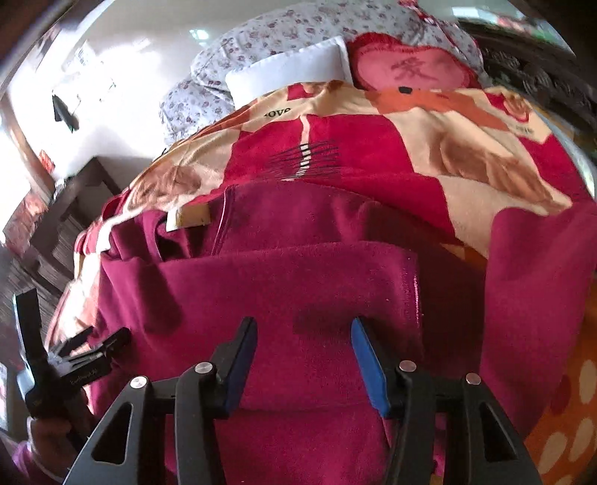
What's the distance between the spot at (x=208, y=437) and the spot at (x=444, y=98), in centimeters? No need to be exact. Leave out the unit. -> 50
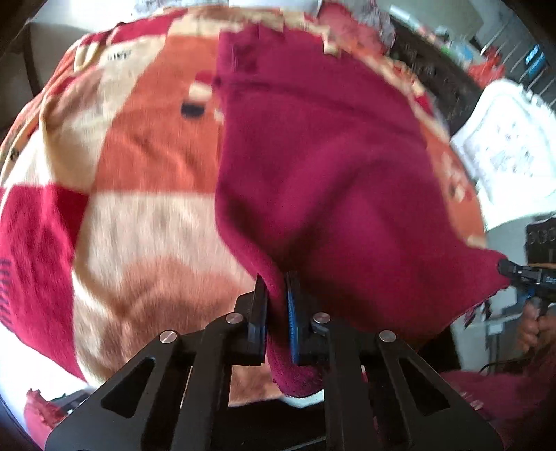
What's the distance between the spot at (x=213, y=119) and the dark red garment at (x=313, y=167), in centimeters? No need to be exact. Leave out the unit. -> 12
